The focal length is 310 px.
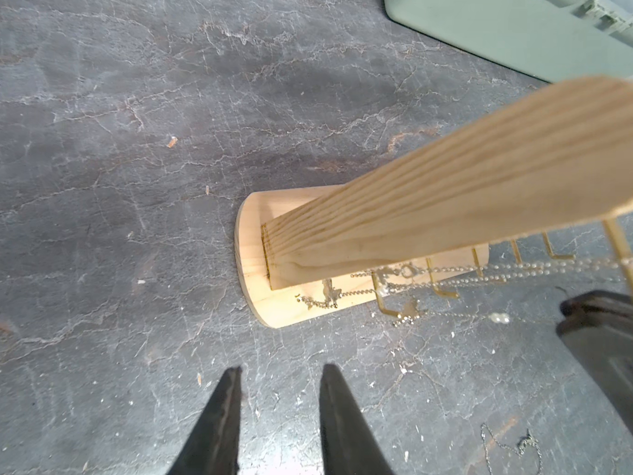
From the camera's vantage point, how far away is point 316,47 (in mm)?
279

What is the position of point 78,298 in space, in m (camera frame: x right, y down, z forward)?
(-0.133, 0.032, 0.160)

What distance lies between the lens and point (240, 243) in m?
0.204

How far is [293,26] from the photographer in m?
0.271

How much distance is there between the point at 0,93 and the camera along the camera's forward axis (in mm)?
154

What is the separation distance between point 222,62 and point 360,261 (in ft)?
0.640

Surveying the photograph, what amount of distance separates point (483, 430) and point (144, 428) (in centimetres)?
27.1

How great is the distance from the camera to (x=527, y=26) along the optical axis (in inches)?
13.78

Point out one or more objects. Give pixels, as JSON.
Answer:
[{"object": "loose thin chain", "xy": [505, 447]}]

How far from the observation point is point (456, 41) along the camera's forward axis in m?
0.373

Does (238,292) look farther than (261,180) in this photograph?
No

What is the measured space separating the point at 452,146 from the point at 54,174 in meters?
0.205

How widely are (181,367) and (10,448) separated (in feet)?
0.269

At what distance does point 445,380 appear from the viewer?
283mm

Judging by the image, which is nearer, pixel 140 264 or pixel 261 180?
pixel 140 264

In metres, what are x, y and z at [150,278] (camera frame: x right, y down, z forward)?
(-0.102, 0.023, 0.180)

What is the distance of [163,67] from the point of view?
20.4cm
